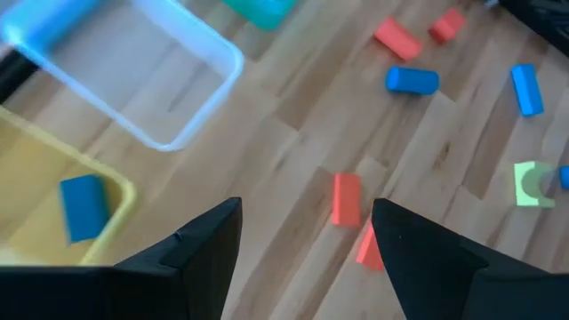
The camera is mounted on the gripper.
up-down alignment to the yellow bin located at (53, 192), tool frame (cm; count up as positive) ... -7.3
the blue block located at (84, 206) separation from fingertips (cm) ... 26.0
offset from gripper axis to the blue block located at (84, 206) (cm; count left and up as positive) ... (20.3, -7.6)
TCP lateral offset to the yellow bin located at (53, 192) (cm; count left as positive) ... 25.0
